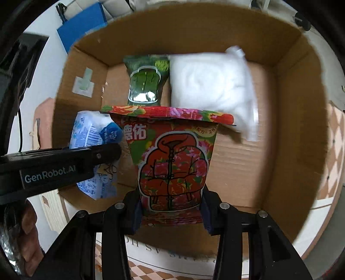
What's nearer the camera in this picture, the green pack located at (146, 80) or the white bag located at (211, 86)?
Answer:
The white bag sits closer.
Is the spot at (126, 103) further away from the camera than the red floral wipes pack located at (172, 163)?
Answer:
Yes
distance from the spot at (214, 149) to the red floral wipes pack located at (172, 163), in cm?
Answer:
Roughly 13.3 cm.
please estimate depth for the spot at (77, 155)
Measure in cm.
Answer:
It's roughly 7.4 cm from the lens.
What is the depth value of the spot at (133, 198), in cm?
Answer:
Depth: 8.5 cm.
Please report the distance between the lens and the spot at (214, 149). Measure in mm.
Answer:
Estimated at 196 mm.
